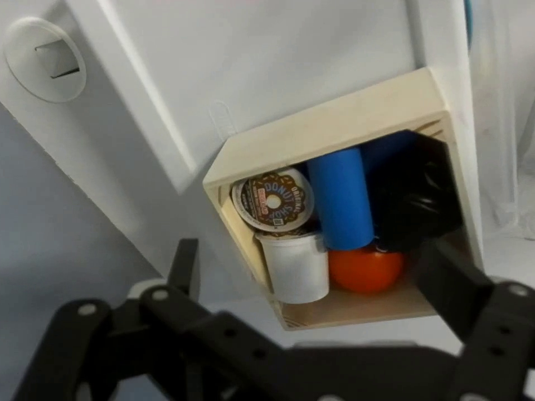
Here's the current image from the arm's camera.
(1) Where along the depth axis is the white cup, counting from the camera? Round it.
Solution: 25 cm
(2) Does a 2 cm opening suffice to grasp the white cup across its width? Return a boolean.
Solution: False
